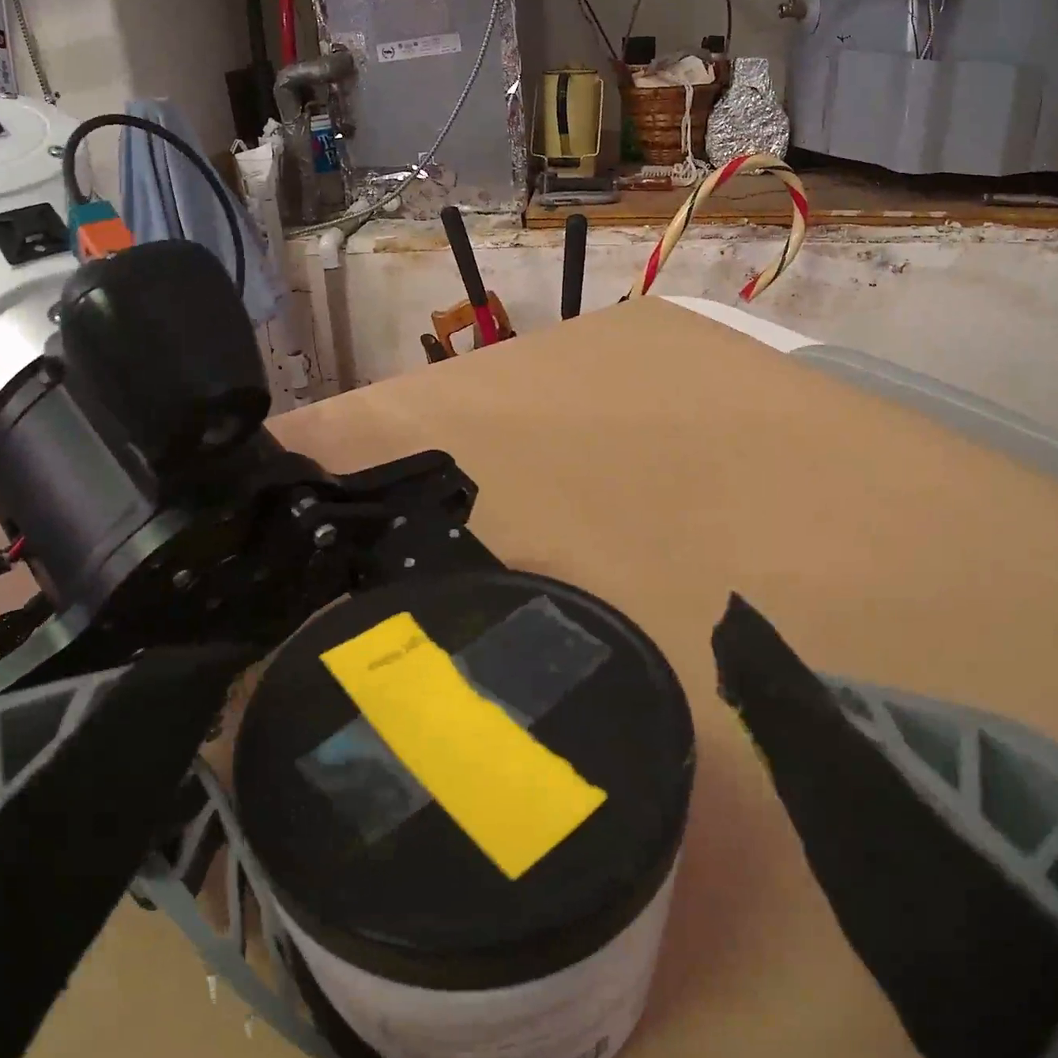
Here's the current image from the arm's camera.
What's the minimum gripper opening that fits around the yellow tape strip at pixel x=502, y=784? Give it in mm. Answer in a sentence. The real width of the yellow tape strip at pixel x=502, y=784 is roughly 17mm.
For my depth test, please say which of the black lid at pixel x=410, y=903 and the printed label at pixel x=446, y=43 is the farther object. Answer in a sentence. In terms of distance to the camera, between the black lid at pixel x=410, y=903 and the printed label at pixel x=446, y=43 the larger belongs to the printed label.
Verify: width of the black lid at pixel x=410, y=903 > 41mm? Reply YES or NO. YES
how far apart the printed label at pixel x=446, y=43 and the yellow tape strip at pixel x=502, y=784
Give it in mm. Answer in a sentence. Measured point to point, the printed label at pixel x=446, y=43 and the yellow tape strip at pixel x=502, y=784 are 1408mm apart.
